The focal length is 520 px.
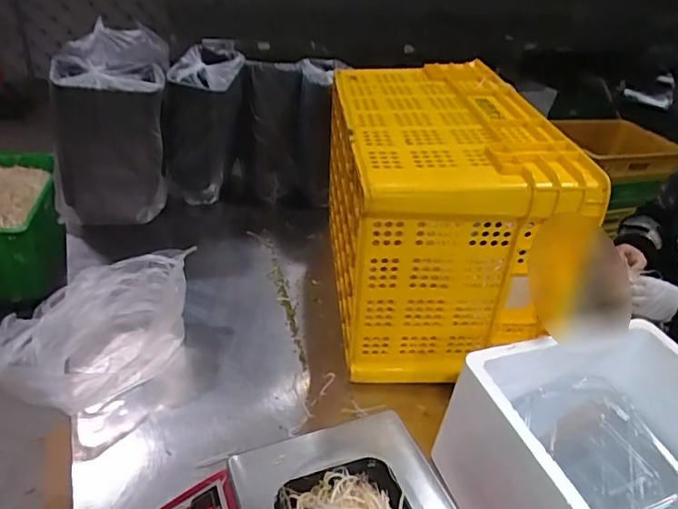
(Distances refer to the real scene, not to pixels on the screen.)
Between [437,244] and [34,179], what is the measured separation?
1.68 m

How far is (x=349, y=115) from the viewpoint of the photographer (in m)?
0.84

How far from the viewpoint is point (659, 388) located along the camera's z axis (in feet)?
2.28

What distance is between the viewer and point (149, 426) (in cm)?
74.3

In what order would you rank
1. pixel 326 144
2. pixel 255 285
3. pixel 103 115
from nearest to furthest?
pixel 103 115
pixel 255 285
pixel 326 144

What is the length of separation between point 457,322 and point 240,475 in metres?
0.39

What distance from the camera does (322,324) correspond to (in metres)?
0.96

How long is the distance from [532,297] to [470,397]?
22.3 centimetres

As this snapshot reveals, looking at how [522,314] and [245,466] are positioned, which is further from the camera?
[522,314]

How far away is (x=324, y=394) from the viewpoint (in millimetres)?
824

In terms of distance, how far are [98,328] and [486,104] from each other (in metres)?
0.76

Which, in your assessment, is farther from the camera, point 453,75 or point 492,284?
point 453,75

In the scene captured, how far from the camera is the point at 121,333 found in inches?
33.99

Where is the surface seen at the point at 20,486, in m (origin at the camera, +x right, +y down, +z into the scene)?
(-0.922, 0.672, 1.508)

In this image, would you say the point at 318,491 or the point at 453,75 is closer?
the point at 318,491

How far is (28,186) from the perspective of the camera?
182.8cm

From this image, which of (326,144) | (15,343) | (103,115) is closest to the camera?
(15,343)

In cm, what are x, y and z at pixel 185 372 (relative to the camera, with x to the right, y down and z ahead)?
(-25.2, 19.4, 85.9)

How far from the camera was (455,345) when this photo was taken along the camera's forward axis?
2.711 ft

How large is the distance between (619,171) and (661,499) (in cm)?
204.5

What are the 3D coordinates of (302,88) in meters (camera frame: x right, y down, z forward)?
(-0.089, -0.400, 1.256)

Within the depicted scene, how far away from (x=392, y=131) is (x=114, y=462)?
2.029 feet

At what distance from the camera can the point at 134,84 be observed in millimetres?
987
